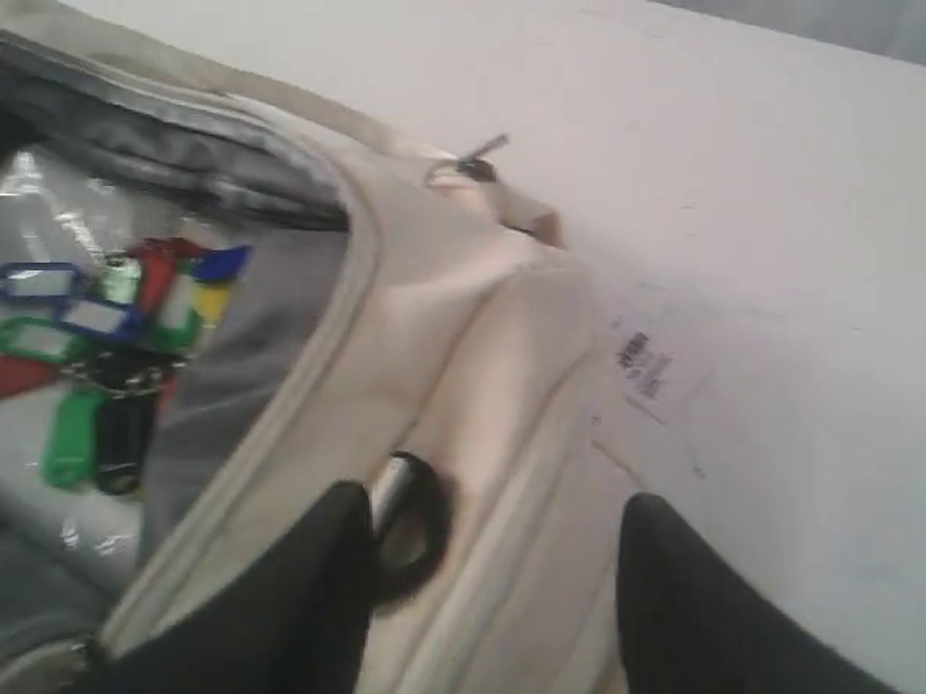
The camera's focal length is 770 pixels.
Projected onto the approach axis, the distance from the fingertips to the black tag near (122, 421) comes to 8.9 inches.
Projected onto the approach axis, the distance from the fingertips to the green tag near (68, 461) comes to 8.4 inches.
Distance from the fingertips to the bag near (409, 347): 5.9 inches.
The off-center distance of the black tag near (122, 421) from the gripper centerline is 6.8 inches left.
